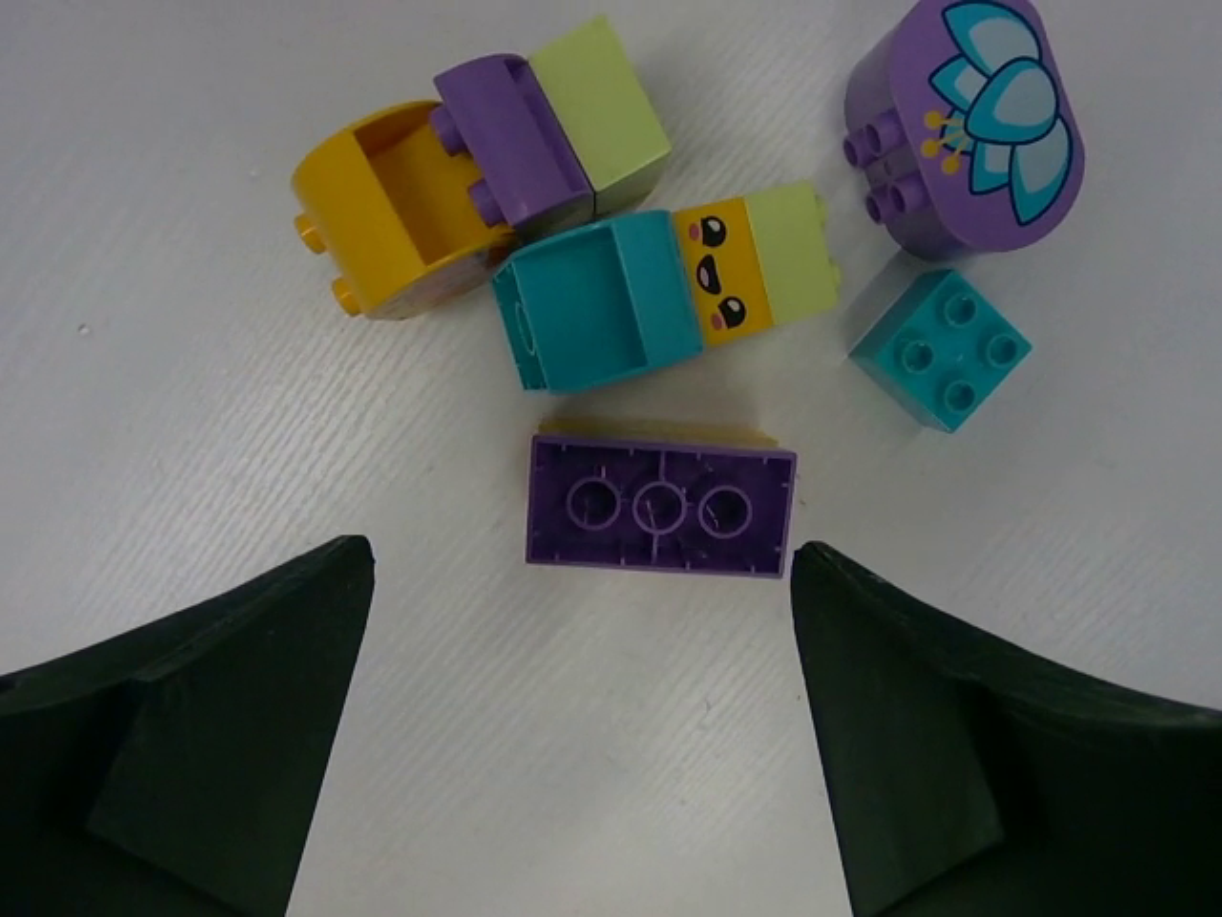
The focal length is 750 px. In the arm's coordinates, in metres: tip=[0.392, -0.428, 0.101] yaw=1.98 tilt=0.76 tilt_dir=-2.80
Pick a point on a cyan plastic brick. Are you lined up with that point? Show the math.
Cyan plastic brick: pixel (589, 306)
Where the gripper would land if lowered vertically: (572, 521)
Gap right in the image ≈ 0.004 m
Gap up in the image ≈ 0.051 m
Image right, in the arm's axes = (cos(yaw), sin(yaw)) = (cos(1.98), sin(1.98)) = (-0.398, 0.917)
Image up, in the arm's axes = (-sin(yaw), cos(yaw)) = (-0.917, -0.398)
Move = gap right × image right + gap up × image up = 0.004 × (-0.398, 0.917) + 0.051 × (-0.917, -0.398) = (-0.048, -0.017) m
Target = tip + move = (0.392, -0.428) + (-0.048, -0.017) = (0.344, -0.445) m
Length of the move = √((-0.048)² + (-0.017)²) = 0.051 m
Lined up (within 0.02 m)? 0.051 ≥ 0.02, so no
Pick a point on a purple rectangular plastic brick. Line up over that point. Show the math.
Purple rectangular plastic brick: pixel (659, 507)
Where the gripper would land if lowered vertically: (572, 521)
Gap right in the image ≈ 0.021 m
Gap up in the image ≈ 0.004 m
Image right, in the arm's axes = (cos(yaw), sin(yaw)) = (cos(1.98), sin(1.98)) = (-0.398, 0.917)
Image up, in the arm's axes = (-sin(yaw), cos(yaw)) = (-0.917, -0.398)
Move = gap right × image right + gap up × image up = 0.021 × (-0.398, 0.917) + 0.004 × (-0.917, -0.398) = (-0.012, 0.018) m
Target = tip + move = (0.392, -0.428) + (-0.012, 0.018) = (0.380, -0.410) m
Length of the move = √((-0.012)² + 0.018²) = 0.022 m
Lined up before moving (within 0.02 m)? 0.022 ≥ 0.02, so no
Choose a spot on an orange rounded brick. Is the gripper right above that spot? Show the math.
Orange rounded brick: pixel (373, 214)
Where the gripper would land if lowered vertically: (572, 521)
Gap right in the image ≈ -0.039 m
Gap up in the image ≈ 0.067 m
Image right, in the arm's axes = (cos(yaw), sin(yaw)) = (cos(1.98), sin(1.98)) = (-0.398, 0.917)
Image up, in the arm's axes = (-sin(yaw), cos(yaw)) = (-0.917, -0.398)
Move = gap right × image right + gap up × image up = -0.039 × (-0.398, 0.917) + 0.067 × (-0.917, -0.398) = (-0.046, -0.062) m
Target = tip + move = (0.392, -0.428) + (-0.046, -0.062) = (0.346, -0.490) m
Length of the move = √((-0.046)² + (-0.062)²) = 0.077 m
Lined up (within 0.02 m)? 0.077 ≥ 0.02, so no
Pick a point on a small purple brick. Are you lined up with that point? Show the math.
Small purple brick: pixel (506, 138)
Where the gripper would land if lowered vertically: (572, 521)
Gap right in the image ≈ -0.013 m
Gap up in the image ≈ 0.082 m
Image right, in the arm's axes = (cos(yaw), sin(yaw)) = (cos(1.98), sin(1.98)) = (-0.398, 0.917)
Image up, in the arm's axes = (-sin(yaw), cos(yaw)) = (-0.917, -0.398)
Move = gap right × image right + gap up × image up = -0.013 × (-0.398, 0.917) + 0.082 × (-0.917, -0.398) = (-0.070, -0.045) m
Target = tip + move = (0.392, -0.428) + (-0.070, -0.045) = (0.322, -0.473) m
Length of the move = √((-0.070)² + (-0.045)²) = 0.083 m
Lined up (within 0.02 m)? 0.083 ≥ 0.02, so no
